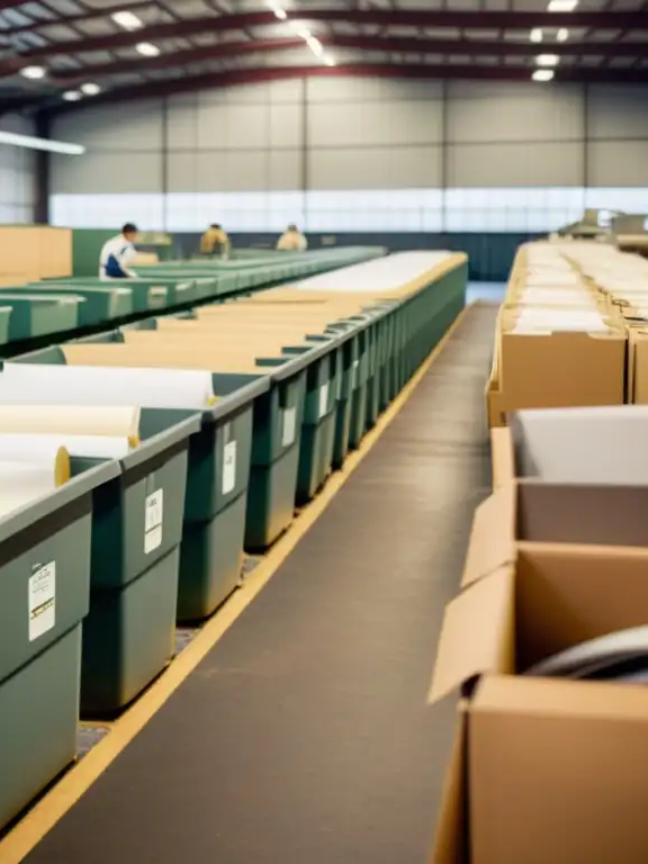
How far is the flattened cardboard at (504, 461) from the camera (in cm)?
217.1
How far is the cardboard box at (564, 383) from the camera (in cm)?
335.5
